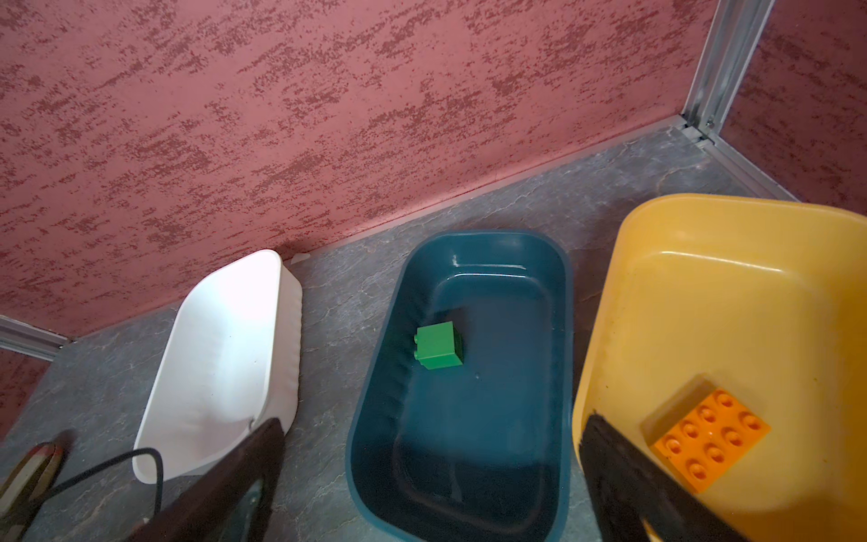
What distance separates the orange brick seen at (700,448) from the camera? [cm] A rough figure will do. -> 20
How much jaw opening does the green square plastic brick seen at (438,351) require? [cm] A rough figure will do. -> 5
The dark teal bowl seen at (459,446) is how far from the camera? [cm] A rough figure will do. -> 27
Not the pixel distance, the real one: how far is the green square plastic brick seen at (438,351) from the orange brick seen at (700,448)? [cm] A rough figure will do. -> 20
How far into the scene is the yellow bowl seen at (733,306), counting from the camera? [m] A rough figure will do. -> 0.26
